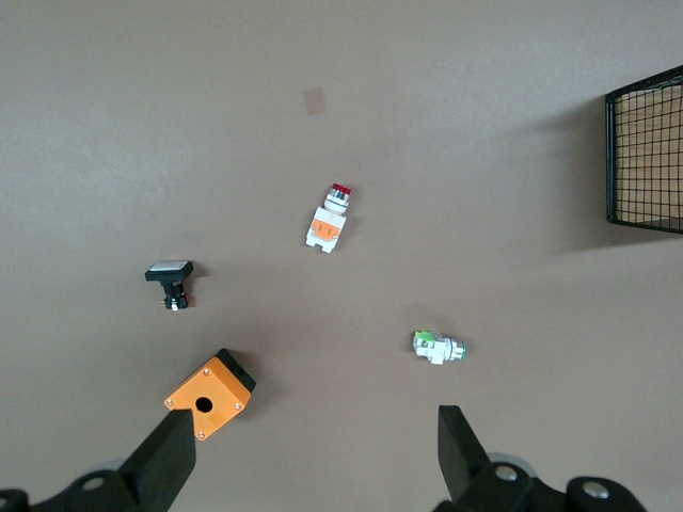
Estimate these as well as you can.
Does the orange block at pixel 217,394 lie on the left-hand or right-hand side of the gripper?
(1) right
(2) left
(2)
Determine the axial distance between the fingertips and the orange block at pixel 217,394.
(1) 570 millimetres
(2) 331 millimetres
(2)
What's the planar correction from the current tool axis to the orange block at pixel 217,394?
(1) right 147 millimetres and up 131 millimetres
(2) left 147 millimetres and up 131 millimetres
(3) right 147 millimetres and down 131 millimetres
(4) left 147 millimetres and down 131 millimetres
(4)
